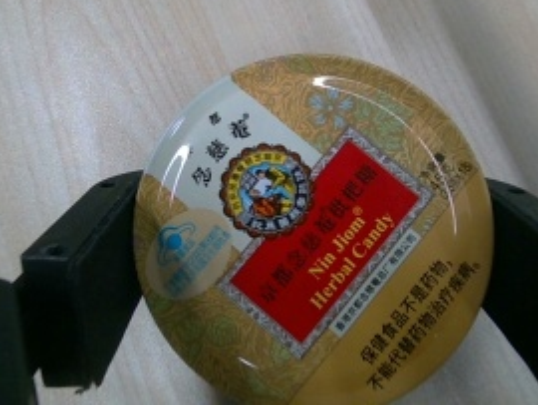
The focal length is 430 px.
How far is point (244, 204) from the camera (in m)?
0.07
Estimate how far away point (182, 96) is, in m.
0.12
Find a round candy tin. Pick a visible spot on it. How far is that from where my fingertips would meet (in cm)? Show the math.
Where the fingertips would meet: pixel (294, 190), depth ≈ 11.2 cm
Round candy tin: pixel (315, 220), depth ≈ 7.2 cm
Forward = object depth − fingertip depth = 7.2 − 11.2 = -4.0 cm
Right of the fingertips ≈ 0.0 cm
Down from the fingertips ≈ 0.3 cm
Distance = √(forward² + right² + down²) = √((-4.0)² + 0.0² + 0.3²) = 4.0 cm
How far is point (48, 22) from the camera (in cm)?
12.0
